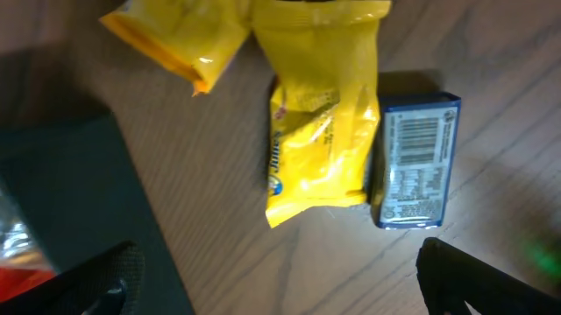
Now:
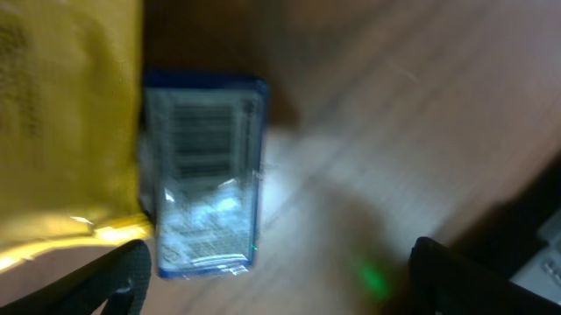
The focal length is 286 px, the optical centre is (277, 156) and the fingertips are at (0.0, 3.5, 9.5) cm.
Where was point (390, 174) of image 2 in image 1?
out of view
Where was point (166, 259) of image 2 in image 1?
[386, 216]
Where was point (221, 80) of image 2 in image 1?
[430, 102]
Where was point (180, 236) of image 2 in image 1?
[396, 202]
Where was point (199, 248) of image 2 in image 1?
[407, 210]
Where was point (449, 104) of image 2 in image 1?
out of view
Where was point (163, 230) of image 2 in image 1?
[387, 197]
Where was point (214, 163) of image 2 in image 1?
[423, 154]
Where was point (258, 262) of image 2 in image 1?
[443, 223]
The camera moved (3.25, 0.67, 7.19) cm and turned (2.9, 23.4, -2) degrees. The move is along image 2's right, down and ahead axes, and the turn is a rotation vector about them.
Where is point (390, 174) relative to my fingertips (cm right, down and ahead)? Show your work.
Match in image 1: out of view, so can't triangulate
Estimated depth ~ 15.0 cm
Right of the camera = (x - centre x) * depth / focal length = (390 - 277) * 15.0 / 286 = 5.9 cm
Down from the camera = (y - centre y) * depth / focal length = (174 - 156) * 15.0 / 286 = 0.9 cm
From the fingertips = (right, down, depth) - fingertips = (5.9, 0.9, 15.0) - (0.0, 3.5, 9.5) = (5.9, -2.6, 5.5) cm
Between the fingers? no
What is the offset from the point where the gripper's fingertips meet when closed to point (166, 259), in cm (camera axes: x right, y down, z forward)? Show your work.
Match in image 1: (386, 216)
Lens distortion: small
Corrected for the turn = (386, 216) rotated by (-2.9, -23.4, 2) degrees = (263, 229)
Parallax in x = 263 - 166 = 97 px
Pixels from centre = 263 - 277 = -14 px
Depth = (focal length * move right - pixels from centre * move ahead) / parallax = (286 * 3.25 - (-14) * 7.19) / 97 = (929.5 - (-100.66)) / 97 = 1030.16 / 97 = 10.6 cm
Right of the camera = (x - centre x) * depth / focal length = (166 - 277) * 10.6 / 286 = -4.1 cm
Down from the camera = (y - centre y) * depth / focal length = (259 - 156) * 10.6 / 286 = 3.8 cm
From the fingertips = (right, down, depth) - fingertips = (-4.1, 3.8, 10.6) - (0.0, 3.5, 9.5) = (-4.1, 0.3, 1.1) cm
Between the fingers? maybe
